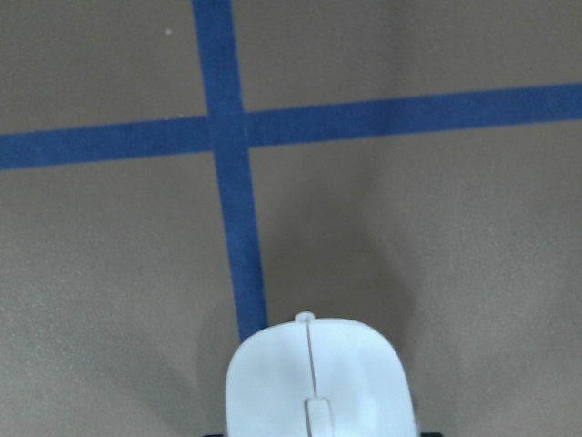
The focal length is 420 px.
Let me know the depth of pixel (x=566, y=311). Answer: 0.140 meters.
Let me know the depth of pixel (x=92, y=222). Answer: 0.128 meters.
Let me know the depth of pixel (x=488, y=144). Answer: 0.122 meters.
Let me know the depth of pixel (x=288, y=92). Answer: 0.117 meters.
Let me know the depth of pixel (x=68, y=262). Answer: 0.133 meters.
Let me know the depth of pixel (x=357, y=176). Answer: 0.123 meters.
